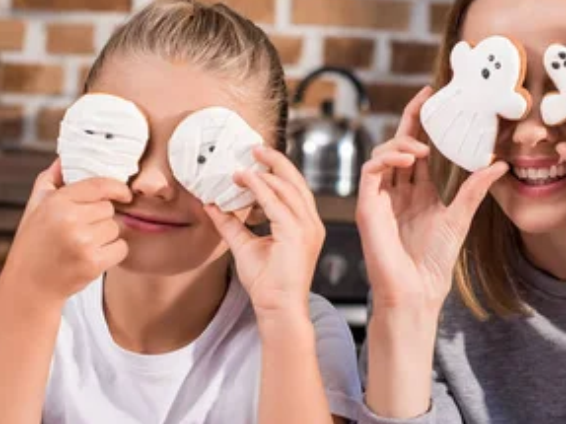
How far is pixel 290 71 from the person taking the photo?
255 cm

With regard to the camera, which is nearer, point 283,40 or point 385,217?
point 385,217

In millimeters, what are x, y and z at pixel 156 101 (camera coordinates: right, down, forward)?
(-99, -87, 994)

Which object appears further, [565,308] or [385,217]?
[565,308]

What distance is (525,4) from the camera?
3.41 ft

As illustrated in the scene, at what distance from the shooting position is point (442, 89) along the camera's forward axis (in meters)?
1.02

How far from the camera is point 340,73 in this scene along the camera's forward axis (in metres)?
2.32

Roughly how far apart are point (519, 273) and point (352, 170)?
0.96 meters

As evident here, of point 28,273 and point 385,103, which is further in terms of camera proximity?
point 385,103

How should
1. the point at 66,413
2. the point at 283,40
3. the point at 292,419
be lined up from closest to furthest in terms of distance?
the point at 292,419 < the point at 66,413 < the point at 283,40

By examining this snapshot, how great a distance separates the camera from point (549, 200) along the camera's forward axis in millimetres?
1026

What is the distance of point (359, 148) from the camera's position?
2.19 m

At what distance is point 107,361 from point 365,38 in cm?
152

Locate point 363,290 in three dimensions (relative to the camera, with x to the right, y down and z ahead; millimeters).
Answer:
(132, 129, 2039)

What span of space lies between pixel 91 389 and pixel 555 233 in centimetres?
46

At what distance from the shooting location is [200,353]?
114 cm

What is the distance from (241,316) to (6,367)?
0.27m

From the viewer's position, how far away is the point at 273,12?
99.5 inches

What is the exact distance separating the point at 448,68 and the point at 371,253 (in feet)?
0.75

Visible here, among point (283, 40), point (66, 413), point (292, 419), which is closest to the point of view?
point (292, 419)

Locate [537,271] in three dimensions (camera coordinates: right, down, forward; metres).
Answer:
(0.25, 0.06, 1.21)

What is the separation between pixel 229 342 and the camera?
115 centimetres

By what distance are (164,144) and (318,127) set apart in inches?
47.5
